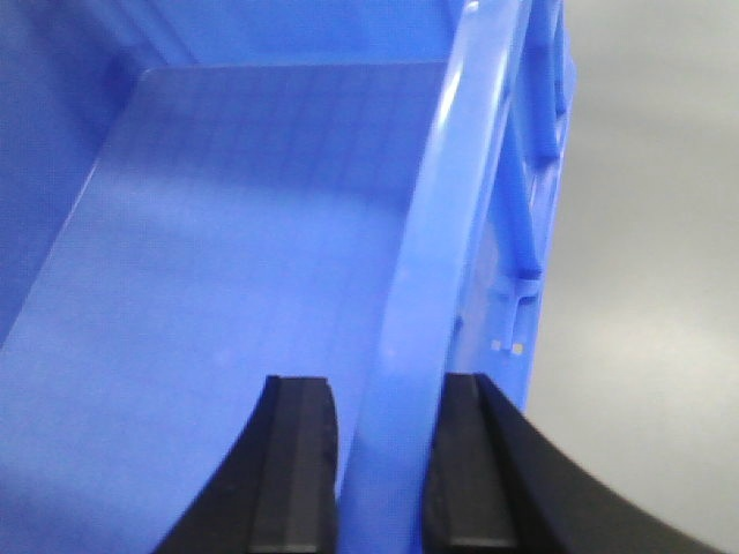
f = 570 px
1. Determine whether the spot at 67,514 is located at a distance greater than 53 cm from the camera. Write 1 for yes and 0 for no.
0
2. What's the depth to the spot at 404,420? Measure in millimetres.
About 102 mm from the camera.
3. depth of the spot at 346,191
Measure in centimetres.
I'd say 32.3 cm.
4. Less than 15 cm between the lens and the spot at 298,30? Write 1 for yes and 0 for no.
0
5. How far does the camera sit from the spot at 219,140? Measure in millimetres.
The camera is 368 mm from the spot at 219,140.
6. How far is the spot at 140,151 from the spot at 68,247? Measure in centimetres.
Around 7.8 cm, point to point.
